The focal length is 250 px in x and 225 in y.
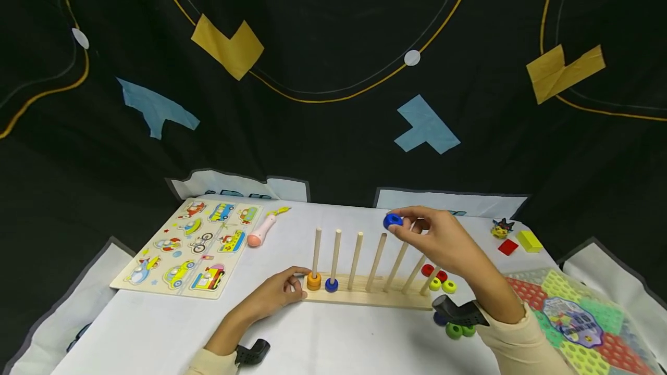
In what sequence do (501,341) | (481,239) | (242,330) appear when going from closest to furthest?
(501,341) → (242,330) → (481,239)

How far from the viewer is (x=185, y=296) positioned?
50.1cm

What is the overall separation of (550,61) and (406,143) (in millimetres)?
284

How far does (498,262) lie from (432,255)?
426 millimetres

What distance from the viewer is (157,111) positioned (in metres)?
0.52

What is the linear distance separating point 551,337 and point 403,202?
1.455ft

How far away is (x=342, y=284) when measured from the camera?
1.784 ft

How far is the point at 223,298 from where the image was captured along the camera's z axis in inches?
19.94

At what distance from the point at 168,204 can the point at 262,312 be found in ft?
1.40

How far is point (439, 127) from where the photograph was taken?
534 mm

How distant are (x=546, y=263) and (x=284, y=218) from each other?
0.68 m

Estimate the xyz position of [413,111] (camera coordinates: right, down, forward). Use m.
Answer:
(0.149, -0.172, 0.519)

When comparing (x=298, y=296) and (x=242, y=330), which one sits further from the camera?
(x=298, y=296)

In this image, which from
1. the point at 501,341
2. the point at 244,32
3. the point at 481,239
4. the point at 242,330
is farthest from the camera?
the point at 481,239

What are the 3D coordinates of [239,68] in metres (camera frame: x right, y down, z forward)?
(-0.197, -0.257, 0.491)

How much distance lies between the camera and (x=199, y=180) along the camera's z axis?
0.69 metres

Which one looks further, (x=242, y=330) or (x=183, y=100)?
(x=183, y=100)

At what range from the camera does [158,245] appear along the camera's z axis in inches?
23.33

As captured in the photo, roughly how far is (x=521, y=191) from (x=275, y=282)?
2.189 ft

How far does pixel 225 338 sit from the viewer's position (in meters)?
0.39

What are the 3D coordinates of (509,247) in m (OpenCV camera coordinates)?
(0.440, 0.178, 0.660)

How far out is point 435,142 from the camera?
0.56 meters
